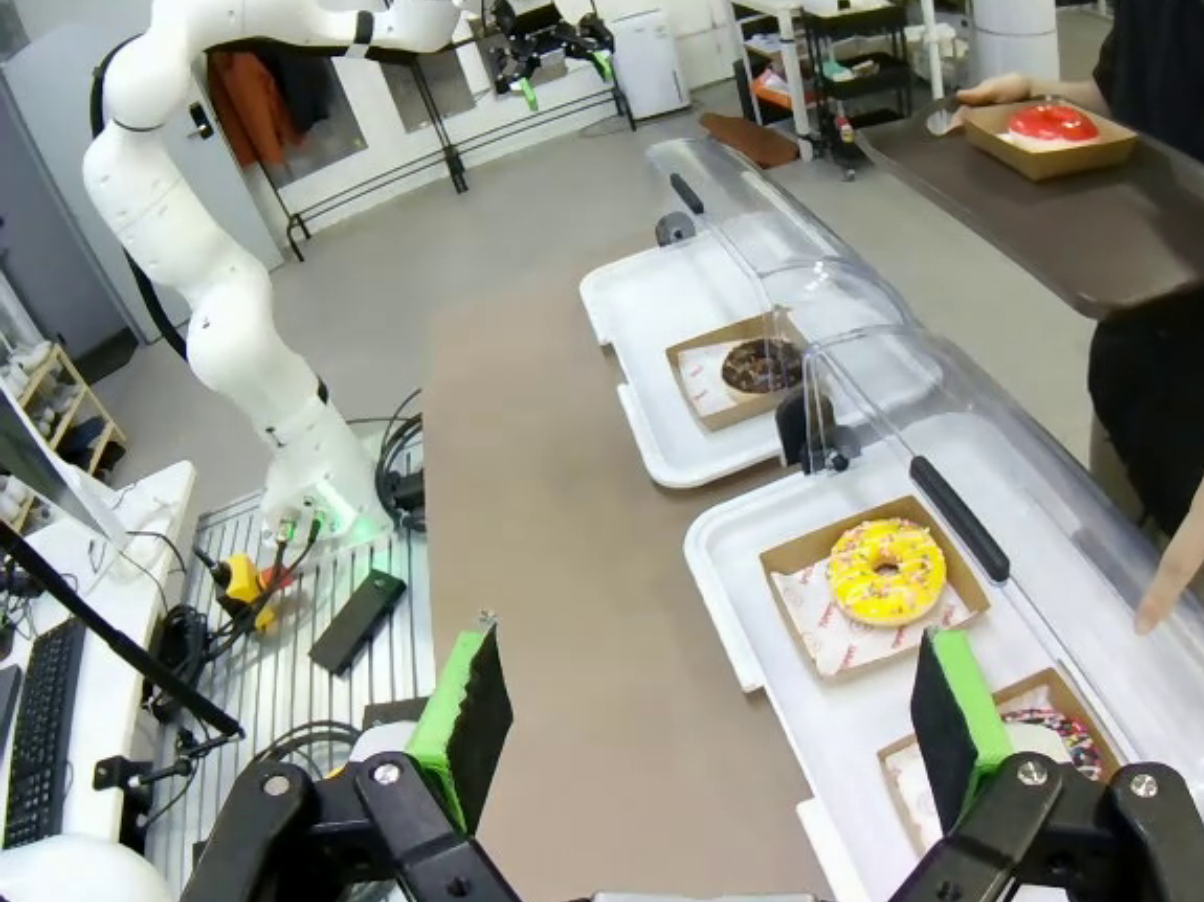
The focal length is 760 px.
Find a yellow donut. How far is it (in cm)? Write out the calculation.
Pixel: (901, 595)
Opposite edges: (828, 573), (945, 573)
Span in pixels = 945 - 828 = 117 px
Actual span ≈ 9.3 cm
Distance from the camera = focal length × actual span / span in pixels = 760 × 9.3 / 117 = 60.4 cm
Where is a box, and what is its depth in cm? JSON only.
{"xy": [882, 643], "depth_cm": 55.0}
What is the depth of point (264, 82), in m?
3.35
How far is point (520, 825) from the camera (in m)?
0.52
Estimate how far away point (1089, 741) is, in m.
0.42
